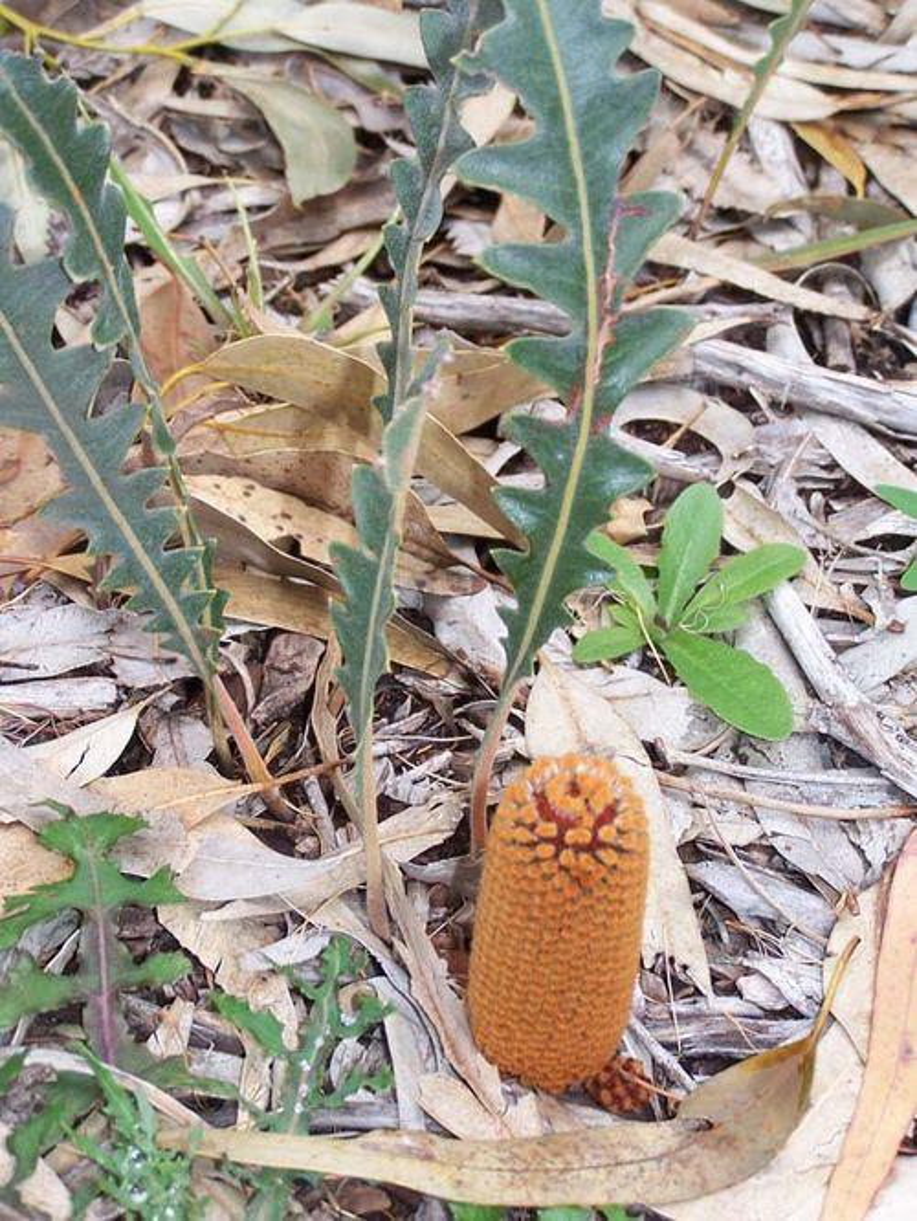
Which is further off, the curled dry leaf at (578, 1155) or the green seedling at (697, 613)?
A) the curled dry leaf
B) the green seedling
B
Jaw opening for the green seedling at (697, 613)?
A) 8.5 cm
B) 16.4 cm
A
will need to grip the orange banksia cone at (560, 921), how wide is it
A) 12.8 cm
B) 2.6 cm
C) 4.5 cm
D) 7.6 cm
C
